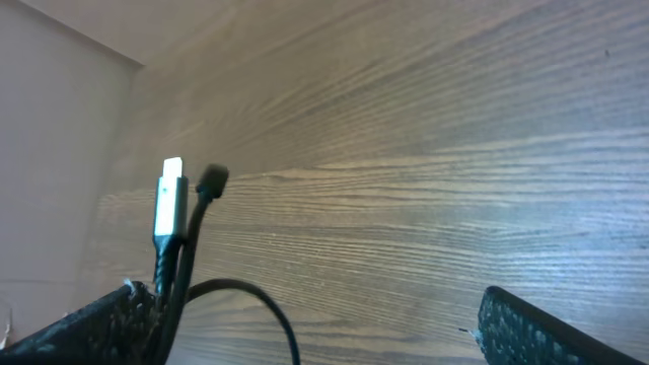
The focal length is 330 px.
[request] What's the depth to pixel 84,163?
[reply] ~33.8in.
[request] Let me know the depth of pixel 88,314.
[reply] ~2.8in.
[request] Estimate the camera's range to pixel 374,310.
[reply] ~11.9in.
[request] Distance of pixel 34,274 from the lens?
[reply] ~30.0in.
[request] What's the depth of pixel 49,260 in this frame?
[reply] ~30.9in.
